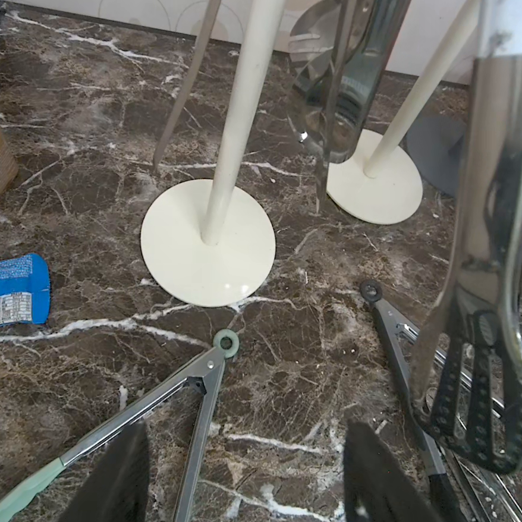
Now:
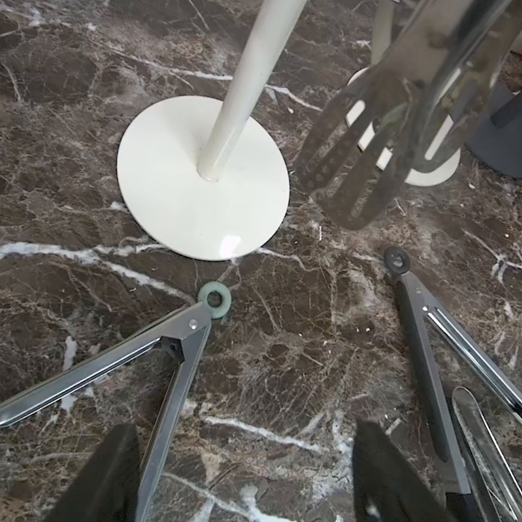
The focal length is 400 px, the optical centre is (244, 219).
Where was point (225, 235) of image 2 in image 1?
[227, 284]
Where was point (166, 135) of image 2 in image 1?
[178, 215]
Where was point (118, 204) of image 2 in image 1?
[146, 280]
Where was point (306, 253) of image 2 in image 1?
[296, 295]
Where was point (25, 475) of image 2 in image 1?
hidden
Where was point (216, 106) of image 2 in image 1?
[208, 186]
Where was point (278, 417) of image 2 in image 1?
[285, 429]
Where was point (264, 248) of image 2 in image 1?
[261, 296]
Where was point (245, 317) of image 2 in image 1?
[251, 353]
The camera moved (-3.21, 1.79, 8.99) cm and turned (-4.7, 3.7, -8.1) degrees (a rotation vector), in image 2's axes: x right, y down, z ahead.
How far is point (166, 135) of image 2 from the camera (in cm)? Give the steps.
In image 1: (178, 215)
Lens distortion: small
With the camera's turn undone = (178, 215) rotated by (4.7, -3.7, 8.1) degrees = (154, 171)
Disparity in y = 171 - 135 = 36 px
Pixels from centre = 171 - 219 = -48 px
Depth = (focal length · move down - pixels from centre · move ahead) / disparity = (400 · 1.79 - (-48) · 8.99) / 36 = (716 - (-431.52)) / 36 = 1147.52 / 36 = 31.9 cm
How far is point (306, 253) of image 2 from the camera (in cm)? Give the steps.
In image 1: (296, 295)
Lens distortion: small, but non-square pixels can throw off triangulation
Estimated depth ≈ 32.1 cm
